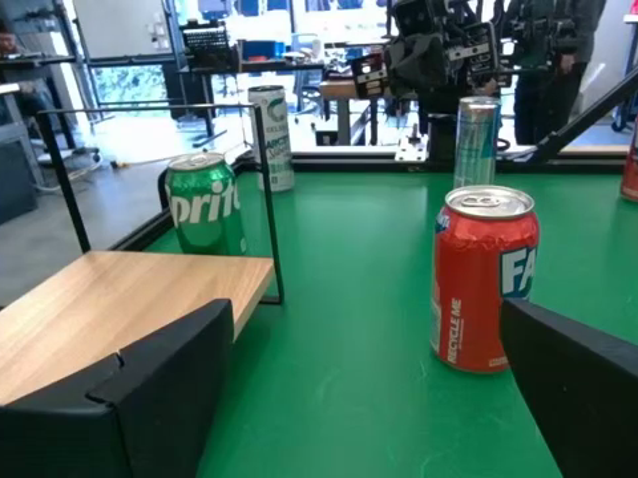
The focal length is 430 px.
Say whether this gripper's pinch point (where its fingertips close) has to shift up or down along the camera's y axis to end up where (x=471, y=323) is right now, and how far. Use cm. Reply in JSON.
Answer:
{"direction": "down", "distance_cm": 3.8}

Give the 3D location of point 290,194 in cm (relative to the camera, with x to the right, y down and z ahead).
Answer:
(-4.5, -7.1, 69.1)

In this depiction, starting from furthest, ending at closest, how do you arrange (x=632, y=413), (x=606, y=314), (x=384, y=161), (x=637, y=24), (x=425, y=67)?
(x=637, y=24), (x=384, y=161), (x=425, y=67), (x=606, y=314), (x=632, y=413)

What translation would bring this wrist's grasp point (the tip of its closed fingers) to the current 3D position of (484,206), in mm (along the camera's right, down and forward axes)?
(98, -42, 174)

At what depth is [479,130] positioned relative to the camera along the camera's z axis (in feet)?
1.849

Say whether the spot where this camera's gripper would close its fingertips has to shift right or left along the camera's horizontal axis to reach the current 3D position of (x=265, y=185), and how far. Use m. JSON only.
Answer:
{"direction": "left", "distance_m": 0.058}

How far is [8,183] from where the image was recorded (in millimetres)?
3007

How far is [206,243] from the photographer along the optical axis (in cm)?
43.4

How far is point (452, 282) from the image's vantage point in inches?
11.46

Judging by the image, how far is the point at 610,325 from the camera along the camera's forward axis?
0.354 m

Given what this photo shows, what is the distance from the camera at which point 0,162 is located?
2.956 m

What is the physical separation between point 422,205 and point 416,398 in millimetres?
357

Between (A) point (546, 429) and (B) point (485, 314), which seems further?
(B) point (485, 314)

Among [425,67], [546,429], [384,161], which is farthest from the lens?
[384,161]

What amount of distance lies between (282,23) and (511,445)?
12.871 ft

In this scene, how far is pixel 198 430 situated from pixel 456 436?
238mm

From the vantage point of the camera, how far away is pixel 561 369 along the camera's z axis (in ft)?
0.268

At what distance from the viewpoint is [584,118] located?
0.688 m

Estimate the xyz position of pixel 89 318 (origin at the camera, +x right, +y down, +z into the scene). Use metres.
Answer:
(-0.176, 0.061, 0.332)

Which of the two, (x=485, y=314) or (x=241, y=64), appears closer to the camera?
(x=485, y=314)

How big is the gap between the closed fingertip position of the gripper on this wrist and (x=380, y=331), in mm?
275

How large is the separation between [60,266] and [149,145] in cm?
204.3

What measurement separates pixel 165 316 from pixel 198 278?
58mm

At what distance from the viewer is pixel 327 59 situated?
11.711 feet

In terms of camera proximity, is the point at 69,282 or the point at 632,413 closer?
the point at 632,413

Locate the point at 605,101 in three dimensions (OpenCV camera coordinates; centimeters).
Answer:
(45.4, -21.8, 67.0)

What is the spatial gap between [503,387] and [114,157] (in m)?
4.217
